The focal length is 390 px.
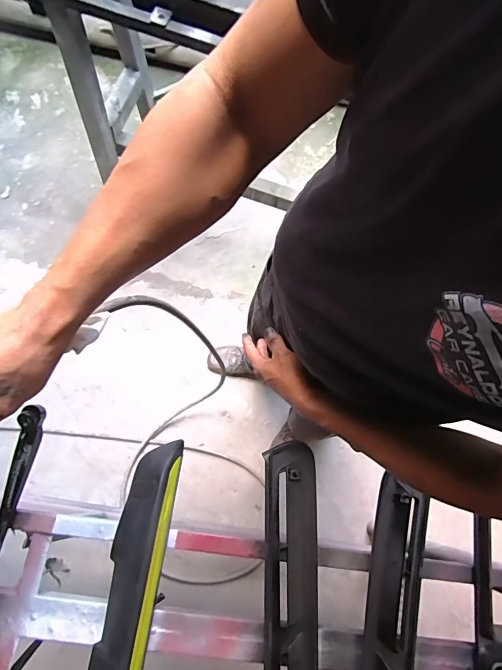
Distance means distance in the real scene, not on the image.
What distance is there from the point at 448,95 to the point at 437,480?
31.6cm

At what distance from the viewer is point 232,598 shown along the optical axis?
1.14 m

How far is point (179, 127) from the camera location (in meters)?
0.31

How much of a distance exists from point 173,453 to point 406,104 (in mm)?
505

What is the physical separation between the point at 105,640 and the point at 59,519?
17.4cm

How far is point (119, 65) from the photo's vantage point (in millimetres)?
2008

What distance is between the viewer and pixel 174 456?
56.8 centimetres

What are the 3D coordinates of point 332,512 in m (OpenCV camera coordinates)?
(0.299, 0.653, 1.318)

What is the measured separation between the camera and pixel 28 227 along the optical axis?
170.4cm

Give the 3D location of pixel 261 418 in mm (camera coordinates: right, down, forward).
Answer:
(41, 318, 1391)

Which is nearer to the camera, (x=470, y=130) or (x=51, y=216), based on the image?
(x=470, y=130)

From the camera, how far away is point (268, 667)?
463 mm

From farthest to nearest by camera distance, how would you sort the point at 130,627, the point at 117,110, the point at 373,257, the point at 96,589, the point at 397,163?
1. the point at 117,110
2. the point at 96,589
3. the point at 130,627
4. the point at 373,257
5. the point at 397,163

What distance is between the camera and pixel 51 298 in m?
0.32

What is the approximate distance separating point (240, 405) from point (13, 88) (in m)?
1.85

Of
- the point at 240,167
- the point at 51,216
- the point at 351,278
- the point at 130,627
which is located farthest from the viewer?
the point at 51,216

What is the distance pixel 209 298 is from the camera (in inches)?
61.43

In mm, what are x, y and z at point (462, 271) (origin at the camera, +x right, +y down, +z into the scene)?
(115, -32, 211)

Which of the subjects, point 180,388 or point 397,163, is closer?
point 397,163

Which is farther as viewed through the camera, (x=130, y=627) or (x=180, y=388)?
(x=180, y=388)

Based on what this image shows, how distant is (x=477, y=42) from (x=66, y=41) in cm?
115.9

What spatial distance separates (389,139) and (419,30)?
4.4cm

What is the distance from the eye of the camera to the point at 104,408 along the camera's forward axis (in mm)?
1394
